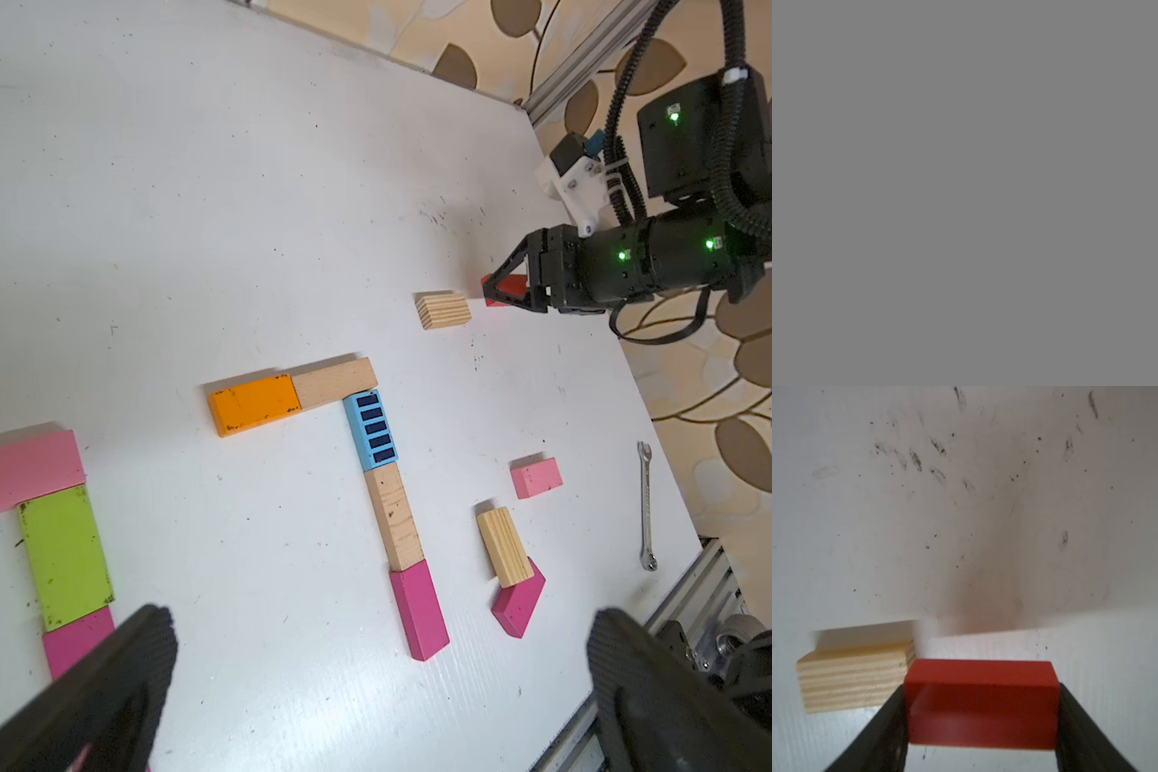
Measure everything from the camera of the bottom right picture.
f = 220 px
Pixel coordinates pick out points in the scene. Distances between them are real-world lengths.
The spot at pixel [966, 737] and the spot at pixel [1015, 488] are 12.0 centimetres apart.
The distance from the camera to the red rectangular wooden block at [981, 713] comes out to 8.1 centimetres.
When the spot at pixel [1015, 488] and the spot at pixel [966, 737] are compared by distance to the camera, the closer is the spot at pixel [966, 737].
Comparing the spot at pixel [790, 407] with the spot at pixel [1012, 723], the object at greater depth is the spot at pixel [790, 407].
